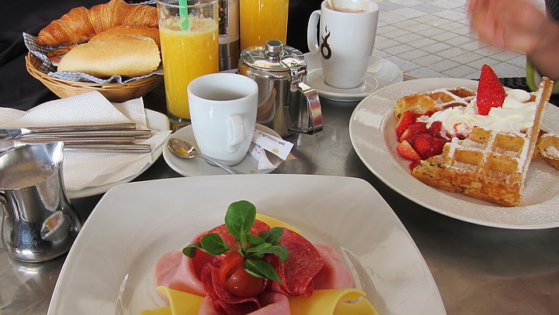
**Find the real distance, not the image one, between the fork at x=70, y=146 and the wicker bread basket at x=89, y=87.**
9.9 centimetres

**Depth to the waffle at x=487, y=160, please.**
62.1 centimetres

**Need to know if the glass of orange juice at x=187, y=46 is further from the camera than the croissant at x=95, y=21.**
no

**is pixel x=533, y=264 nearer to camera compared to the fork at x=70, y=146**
yes

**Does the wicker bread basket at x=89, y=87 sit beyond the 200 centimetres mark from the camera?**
no

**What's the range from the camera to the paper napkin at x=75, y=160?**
61.9 centimetres

